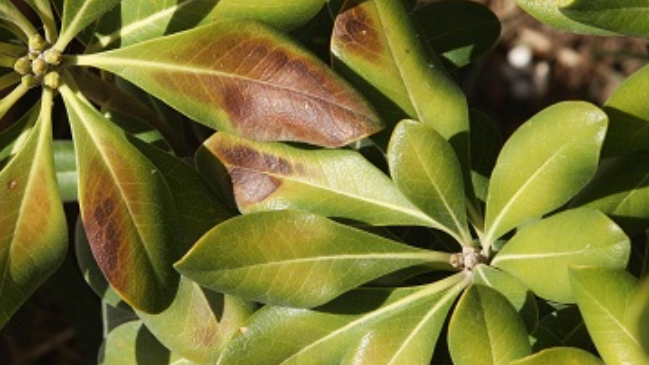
Give me the range from the camera to the pittosporum plant near <9, 47>. (Unit: cm)
=> 62.3 centimetres from the camera.
I'm about to grab the glossy green leaf near <244, 82>. How wide is it (cm)?
=> Around 3.5 centimetres across.
longest dimension the glossy green leaf near <244, 82>
(Unit: cm)
=> I'd say 9.4 centimetres.
